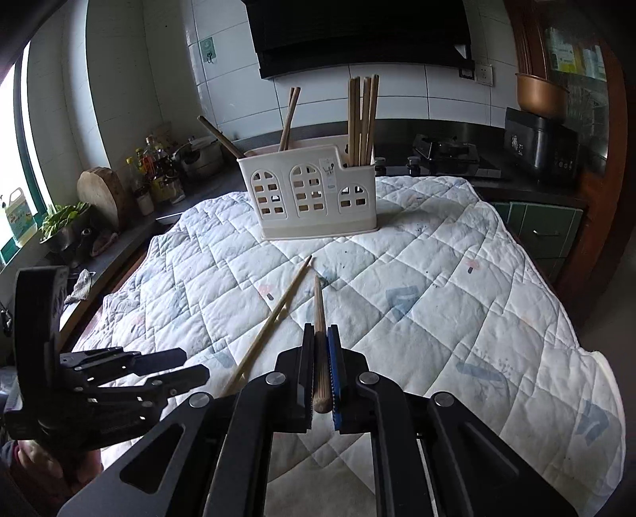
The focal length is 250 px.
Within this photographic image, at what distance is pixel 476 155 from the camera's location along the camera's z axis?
25.43 inches

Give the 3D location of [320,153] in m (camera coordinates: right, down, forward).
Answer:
(0.004, -0.154, 0.296)

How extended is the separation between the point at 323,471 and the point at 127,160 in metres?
1.163

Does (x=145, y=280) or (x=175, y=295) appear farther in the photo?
(x=145, y=280)

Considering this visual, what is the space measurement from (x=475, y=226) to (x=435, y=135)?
79.1 cm

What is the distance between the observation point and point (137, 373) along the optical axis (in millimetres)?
158

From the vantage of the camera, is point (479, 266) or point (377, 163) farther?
point (377, 163)

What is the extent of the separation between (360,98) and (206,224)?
16.53 inches

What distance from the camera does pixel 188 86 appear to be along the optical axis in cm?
83.2

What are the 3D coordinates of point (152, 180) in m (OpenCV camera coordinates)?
(-0.648, -0.355, 0.760)

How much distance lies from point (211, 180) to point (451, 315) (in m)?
1.000

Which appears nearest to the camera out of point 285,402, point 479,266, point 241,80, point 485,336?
point 285,402

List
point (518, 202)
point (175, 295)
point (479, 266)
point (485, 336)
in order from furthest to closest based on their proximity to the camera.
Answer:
point (518, 202), point (175, 295), point (479, 266), point (485, 336)

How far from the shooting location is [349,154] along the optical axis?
0.947ft

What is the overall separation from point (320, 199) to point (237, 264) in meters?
0.158

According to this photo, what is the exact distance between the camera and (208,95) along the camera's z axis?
2.862ft

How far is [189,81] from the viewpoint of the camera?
81.3 centimetres

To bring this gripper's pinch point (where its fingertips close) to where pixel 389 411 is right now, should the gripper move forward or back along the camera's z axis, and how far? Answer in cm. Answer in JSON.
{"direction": "back", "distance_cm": 6.9}

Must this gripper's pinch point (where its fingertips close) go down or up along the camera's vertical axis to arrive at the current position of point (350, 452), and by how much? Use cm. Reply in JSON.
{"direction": "down", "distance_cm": 10.1}

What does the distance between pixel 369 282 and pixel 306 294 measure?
0.251 ft

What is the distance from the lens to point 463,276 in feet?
0.875

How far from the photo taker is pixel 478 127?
79.1cm

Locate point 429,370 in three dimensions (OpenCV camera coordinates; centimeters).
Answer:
(10.0, 8.8, 18.9)

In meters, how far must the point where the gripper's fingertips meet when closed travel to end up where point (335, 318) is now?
0.127

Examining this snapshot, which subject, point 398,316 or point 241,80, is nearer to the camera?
point 398,316

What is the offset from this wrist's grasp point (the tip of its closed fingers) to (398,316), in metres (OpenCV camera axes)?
(0.083, 0.011, 0.114)

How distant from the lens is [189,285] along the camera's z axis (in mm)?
342
